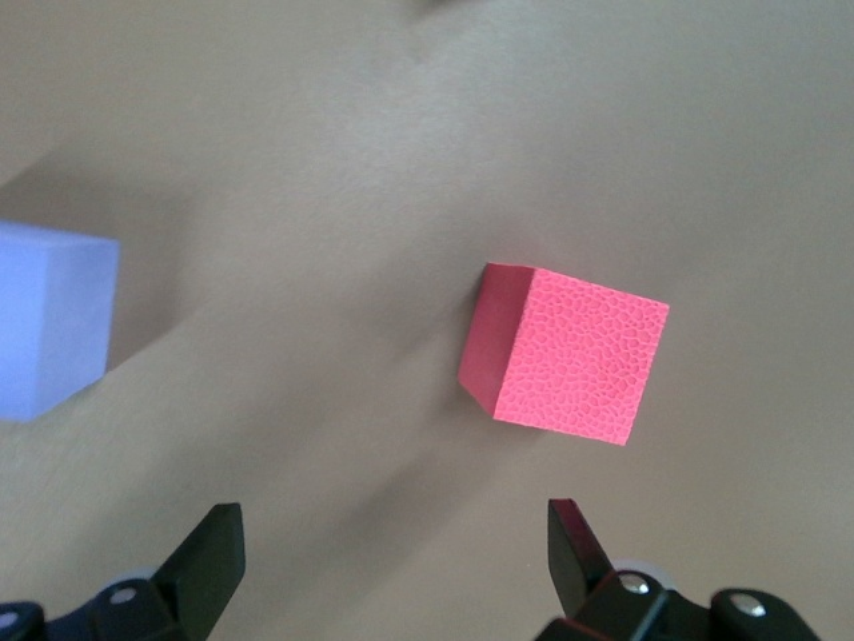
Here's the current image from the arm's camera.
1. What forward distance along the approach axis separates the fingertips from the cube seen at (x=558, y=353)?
0.042 m
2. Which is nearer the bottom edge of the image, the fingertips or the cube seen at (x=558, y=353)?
the fingertips
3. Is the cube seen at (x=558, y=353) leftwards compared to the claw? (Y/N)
N
